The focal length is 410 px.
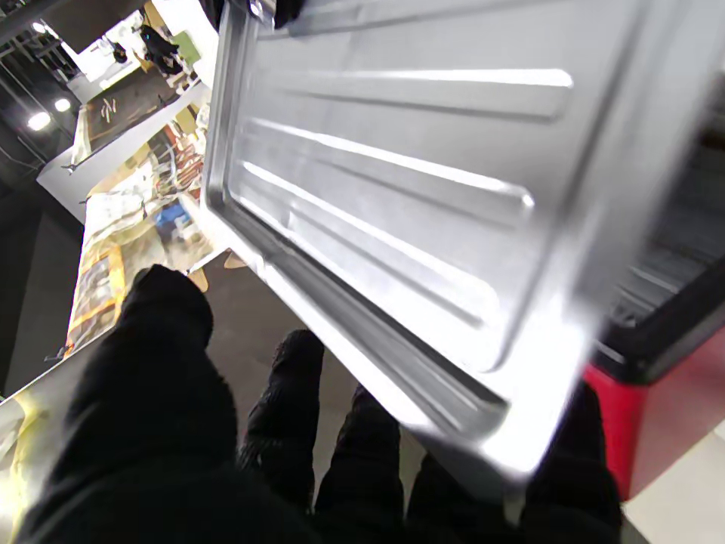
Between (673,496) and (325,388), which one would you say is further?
(325,388)

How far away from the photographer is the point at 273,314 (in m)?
0.833

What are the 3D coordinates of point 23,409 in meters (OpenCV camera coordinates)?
(-0.776, 0.312, 0.893)

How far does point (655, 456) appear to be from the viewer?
0.820 ft

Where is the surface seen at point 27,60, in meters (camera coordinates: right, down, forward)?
(-3.839, -2.427, 4.632)

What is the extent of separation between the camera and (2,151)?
4449 millimetres

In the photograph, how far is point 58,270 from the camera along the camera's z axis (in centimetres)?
406.9

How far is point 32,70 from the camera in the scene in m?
4.670

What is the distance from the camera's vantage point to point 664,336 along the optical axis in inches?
7.00

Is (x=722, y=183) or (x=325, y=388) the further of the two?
(x=325, y=388)

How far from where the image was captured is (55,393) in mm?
892

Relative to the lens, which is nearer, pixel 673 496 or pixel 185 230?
pixel 673 496

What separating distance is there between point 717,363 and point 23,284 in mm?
4849

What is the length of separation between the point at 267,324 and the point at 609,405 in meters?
0.691

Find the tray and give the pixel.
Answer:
(402,196)

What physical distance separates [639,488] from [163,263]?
1654 millimetres

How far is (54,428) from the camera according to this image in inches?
32.43

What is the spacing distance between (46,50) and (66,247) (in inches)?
92.54
